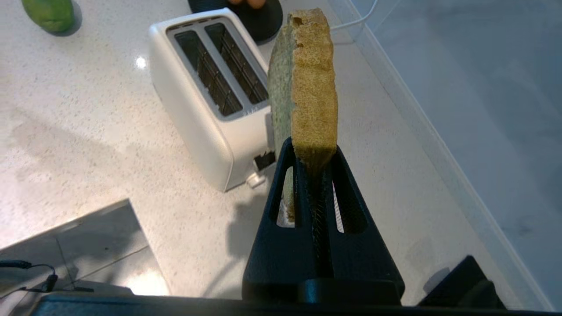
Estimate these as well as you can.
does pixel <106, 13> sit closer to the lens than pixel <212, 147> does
No
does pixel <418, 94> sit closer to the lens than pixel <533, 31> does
No
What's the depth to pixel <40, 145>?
41 cm
